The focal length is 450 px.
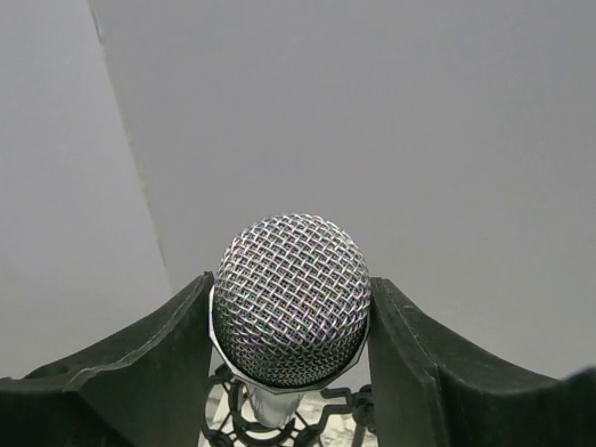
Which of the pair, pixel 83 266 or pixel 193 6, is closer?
pixel 193 6

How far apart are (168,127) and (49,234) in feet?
0.455

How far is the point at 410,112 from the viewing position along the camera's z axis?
0.362 meters

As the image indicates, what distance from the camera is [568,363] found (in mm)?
506

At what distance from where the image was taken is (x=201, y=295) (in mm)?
126

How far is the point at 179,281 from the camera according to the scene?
0.565 m

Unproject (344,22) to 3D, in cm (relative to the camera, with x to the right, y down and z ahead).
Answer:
(3.4, -14.7, 32.8)

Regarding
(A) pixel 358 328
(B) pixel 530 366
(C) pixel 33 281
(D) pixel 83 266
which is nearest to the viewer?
(A) pixel 358 328

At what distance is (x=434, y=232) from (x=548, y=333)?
0.193 m

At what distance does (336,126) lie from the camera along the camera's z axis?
384mm

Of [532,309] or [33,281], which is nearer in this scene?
[33,281]

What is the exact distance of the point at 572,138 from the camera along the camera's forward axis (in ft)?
1.130

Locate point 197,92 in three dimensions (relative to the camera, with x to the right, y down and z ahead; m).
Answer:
(-0.087, -0.113, 0.392)

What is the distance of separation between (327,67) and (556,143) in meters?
0.194

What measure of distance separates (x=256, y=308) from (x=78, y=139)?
340 millimetres

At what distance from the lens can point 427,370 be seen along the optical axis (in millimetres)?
75

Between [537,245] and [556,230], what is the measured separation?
0.023m

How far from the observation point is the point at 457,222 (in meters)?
0.419

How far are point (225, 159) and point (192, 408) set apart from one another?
1.109 feet

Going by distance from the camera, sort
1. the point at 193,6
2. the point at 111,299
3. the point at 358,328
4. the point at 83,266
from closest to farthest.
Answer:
1. the point at 358,328
2. the point at 193,6
3. the point at 83,266
4. the point at 111,299

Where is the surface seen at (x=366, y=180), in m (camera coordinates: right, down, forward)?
(0.064, -0.039, 0.413)

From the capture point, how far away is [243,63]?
1.201 ft

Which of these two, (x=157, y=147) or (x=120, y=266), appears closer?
(x=157, y=147)
